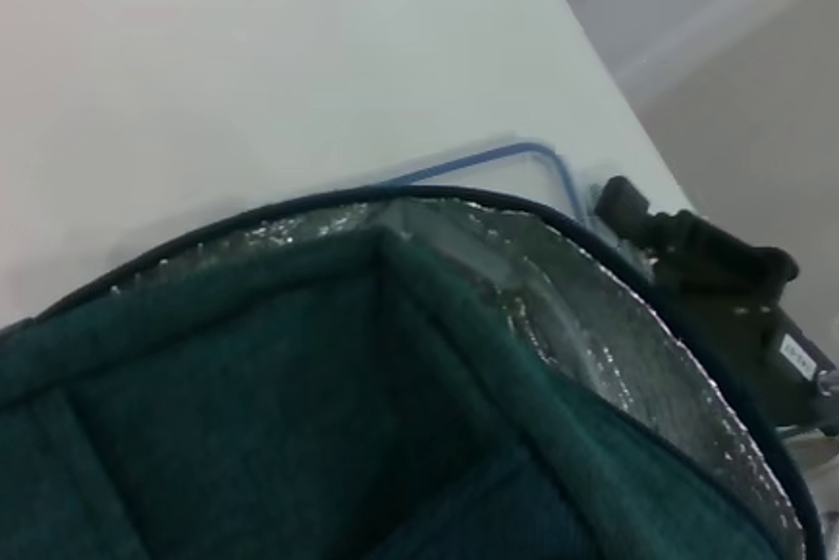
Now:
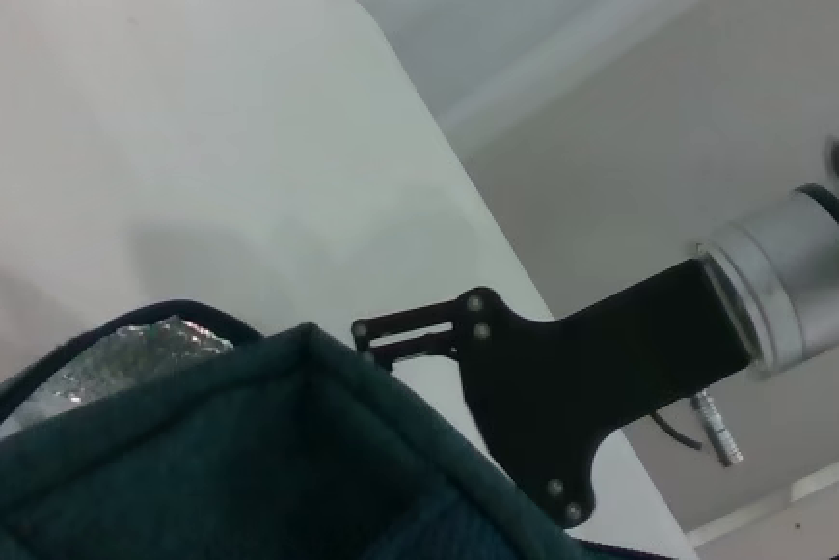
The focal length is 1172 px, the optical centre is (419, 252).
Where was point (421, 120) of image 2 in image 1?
[596, 77]
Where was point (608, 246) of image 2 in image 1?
[790, 194]
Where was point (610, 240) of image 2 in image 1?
[792, 188]
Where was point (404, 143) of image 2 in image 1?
[579, 100]
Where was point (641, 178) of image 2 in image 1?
[825, 124]
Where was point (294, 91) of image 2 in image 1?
[473, 55]
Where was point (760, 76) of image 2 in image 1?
out of view
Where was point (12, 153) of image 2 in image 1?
[226, 126]
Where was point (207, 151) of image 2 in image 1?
[394, 116]
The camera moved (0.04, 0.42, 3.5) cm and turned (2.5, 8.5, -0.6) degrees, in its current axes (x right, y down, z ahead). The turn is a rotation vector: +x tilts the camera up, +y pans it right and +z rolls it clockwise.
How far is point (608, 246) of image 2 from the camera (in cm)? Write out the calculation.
Same point in image 1: (790, 194)
Lens distortion: small
With the camera's turn undone = (790, 194) rotated by (-2.5, -8.5, 0.6) degrees = (606, 249)
Disparity in y = 249 - 246 = 3 px, too small to triangulate
Depth by eye: about 155.8 cm
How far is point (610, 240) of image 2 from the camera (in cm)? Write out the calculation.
Same point in image 1: (792, 188)
Lens distortion: small
With the camera's turn undone = (792, 188) rotated by (-2.5, -8.5, 0.6) degrees = (608, 244)
Disparity in y = 244 - 240 = 4 px, too small to triangulate
Depth by eye: about 155.6 cm
